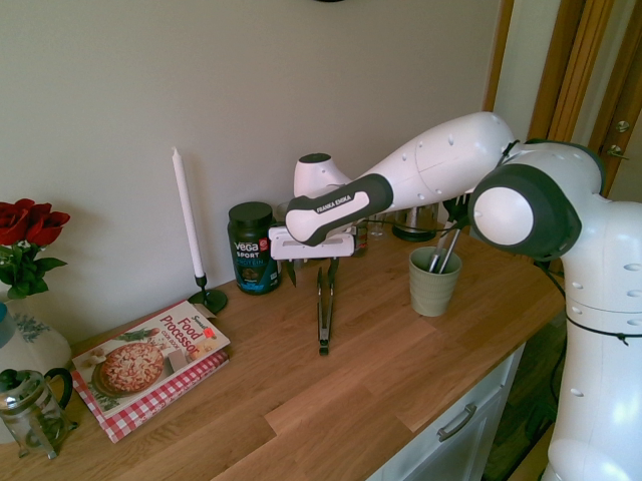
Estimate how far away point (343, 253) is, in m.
0.963
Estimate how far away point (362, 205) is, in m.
0.640
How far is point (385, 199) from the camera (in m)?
0.613
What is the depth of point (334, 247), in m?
0.950
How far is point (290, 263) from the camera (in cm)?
97.1
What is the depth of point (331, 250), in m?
0.954
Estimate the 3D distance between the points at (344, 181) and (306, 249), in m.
0.213
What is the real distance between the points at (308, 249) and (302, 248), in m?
0.015
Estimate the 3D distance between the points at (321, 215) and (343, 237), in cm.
24.3
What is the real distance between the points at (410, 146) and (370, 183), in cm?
8.0
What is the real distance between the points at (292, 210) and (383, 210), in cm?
18.9
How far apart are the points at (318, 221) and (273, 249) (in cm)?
25.1
